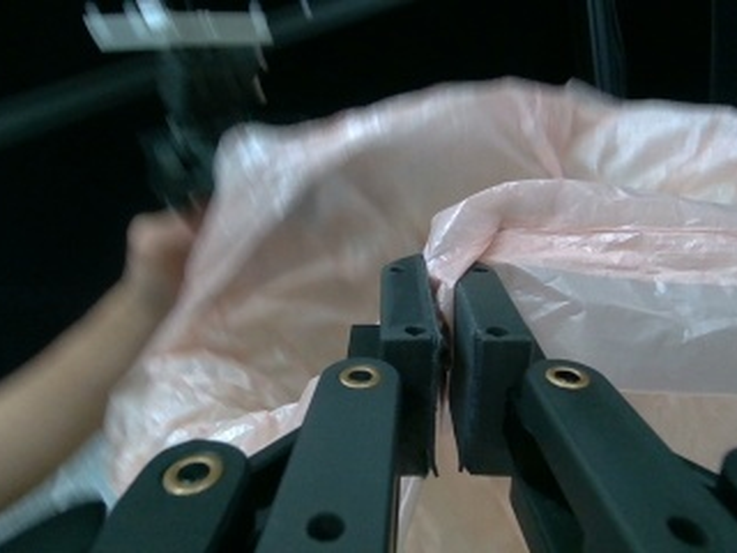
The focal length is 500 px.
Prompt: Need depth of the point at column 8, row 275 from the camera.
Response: Its depth is about 1034mm.

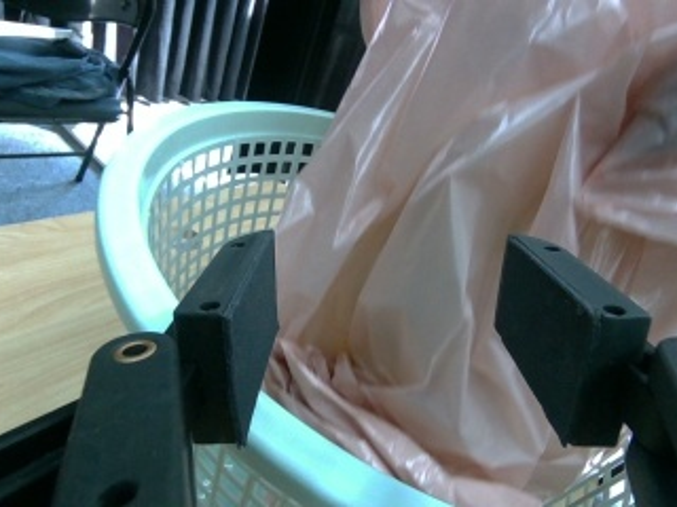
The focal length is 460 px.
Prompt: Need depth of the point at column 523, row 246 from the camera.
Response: Its depth is about 111mm.

